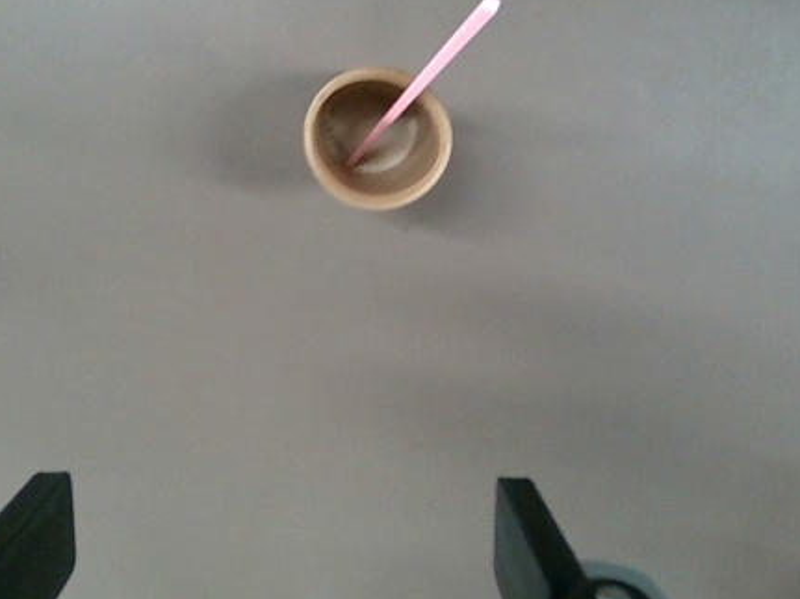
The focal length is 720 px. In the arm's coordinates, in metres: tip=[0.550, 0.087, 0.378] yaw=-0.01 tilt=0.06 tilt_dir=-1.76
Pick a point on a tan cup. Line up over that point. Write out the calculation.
Tan cup: pixel (398, 151)
Where the gripper would land: (324, 225)
Gap right in the image: about 0.052 m
Gap up in the image: about 0.058 m
Image right, in the arm's axes = (cos(yaw), sin(yaw)) = (cos(-0.01), sin(-0.01)) = (1.000, -0.010)
Image up, in the arm's axes = (-sin(yaw), cos(yaw)) = (0.010, 1.000)
Move = gap right * image right + gap up * image up = 0.052 * (1.000, -0.010) + 0.058 * (0.010, 1.000) = (0.053, 0.057) m
Target = tip + move = (0.550, 0.087) + (0.053, 0.057) = (0.603, 0.144) m
Length of the move = sqrt(0.053^2 + 0.057^2) = 0.078 m
Lined up to begin with (within 0.02 m)? 0.078 >= 0.02, so no
